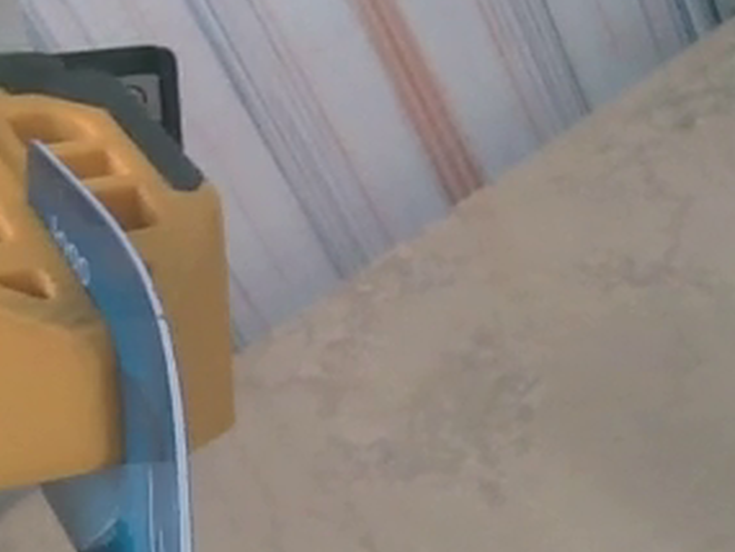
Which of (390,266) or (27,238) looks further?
(390,266)

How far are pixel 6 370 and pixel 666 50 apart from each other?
82.9 centimetres

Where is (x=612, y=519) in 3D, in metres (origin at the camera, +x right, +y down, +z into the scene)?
(0.101, 0.103, 0.448)

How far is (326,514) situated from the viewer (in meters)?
0.530

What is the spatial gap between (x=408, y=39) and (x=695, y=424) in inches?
15.84

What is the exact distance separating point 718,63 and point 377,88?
233 mm

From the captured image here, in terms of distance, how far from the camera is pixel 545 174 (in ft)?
2.435

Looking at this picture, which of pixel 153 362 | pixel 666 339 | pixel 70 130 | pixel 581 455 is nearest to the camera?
pixel 153 362

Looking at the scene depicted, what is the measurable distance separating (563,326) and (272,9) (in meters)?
0.315

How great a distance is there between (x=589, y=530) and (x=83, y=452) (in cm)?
37.5

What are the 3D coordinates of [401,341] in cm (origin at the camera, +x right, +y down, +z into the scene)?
(1.9, 4.1, 64.0)

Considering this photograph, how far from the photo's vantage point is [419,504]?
0.506 metres

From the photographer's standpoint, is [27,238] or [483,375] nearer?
[27,238]

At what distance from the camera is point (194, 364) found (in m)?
0.117

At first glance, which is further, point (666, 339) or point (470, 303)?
point (470, 303)

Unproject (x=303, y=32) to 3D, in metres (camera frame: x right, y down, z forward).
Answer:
(-0.048, -0.175, 0.744)

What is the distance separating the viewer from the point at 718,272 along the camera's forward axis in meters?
0.561

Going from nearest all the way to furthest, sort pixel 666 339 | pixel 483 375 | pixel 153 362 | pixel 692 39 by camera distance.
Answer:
1. pixel 153 362
2. pixel 666 339
3. pixel 483 375
4. pixel 692 39

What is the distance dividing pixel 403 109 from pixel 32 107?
662mm

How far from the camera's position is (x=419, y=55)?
786 millimetres

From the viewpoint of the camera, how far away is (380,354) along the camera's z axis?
0.636 metres

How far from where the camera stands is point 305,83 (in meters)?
0.756

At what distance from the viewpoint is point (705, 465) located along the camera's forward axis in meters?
0.453
